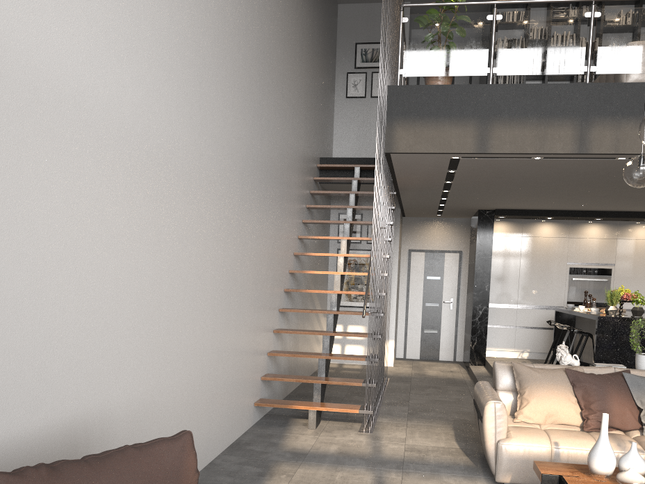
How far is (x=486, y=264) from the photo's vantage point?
388 inches

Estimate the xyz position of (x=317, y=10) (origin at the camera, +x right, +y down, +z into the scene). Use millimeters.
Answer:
(-61, -3108, 8886)

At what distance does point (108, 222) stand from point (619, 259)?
8.95 meters

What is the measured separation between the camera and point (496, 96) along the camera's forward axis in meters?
5.68

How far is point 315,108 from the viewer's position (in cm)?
884

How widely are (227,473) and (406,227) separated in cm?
778

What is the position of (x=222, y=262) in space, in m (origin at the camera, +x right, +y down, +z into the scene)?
(-0.80, 0.17, 4.87)

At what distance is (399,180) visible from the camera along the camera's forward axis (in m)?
7.36

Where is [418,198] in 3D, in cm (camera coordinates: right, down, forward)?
(137, -60, 889)

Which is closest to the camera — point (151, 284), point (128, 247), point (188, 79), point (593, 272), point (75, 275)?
point (75, 275)

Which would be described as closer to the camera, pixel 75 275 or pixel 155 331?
pixel 75 275

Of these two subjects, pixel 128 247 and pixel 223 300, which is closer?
pixel 128 247

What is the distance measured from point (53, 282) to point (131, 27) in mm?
1506

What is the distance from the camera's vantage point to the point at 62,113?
2750 millimetres

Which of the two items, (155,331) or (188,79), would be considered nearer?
(155,331)

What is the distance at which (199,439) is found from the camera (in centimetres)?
437

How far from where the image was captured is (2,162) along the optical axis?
2351 mm

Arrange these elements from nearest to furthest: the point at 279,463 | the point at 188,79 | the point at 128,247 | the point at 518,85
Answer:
the point at 128,247 < the point at 188,79 < the point at 279,463 < the point at 518,85

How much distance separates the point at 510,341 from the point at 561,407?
5558 millimetres

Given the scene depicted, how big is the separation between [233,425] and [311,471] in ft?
3.37

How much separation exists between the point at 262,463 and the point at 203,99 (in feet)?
9.00

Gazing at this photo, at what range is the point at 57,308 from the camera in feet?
8.72

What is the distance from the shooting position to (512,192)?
8.02 meters
